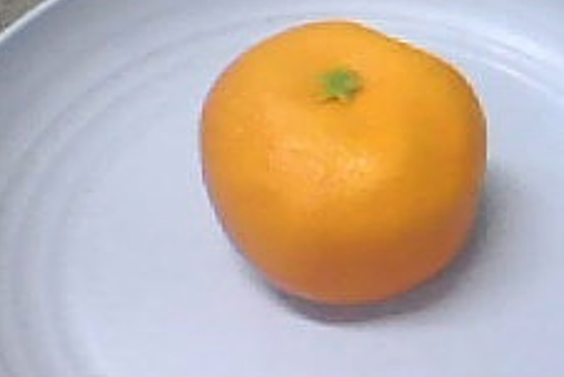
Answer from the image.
The real width of the orange is roughly 7 centimeters.
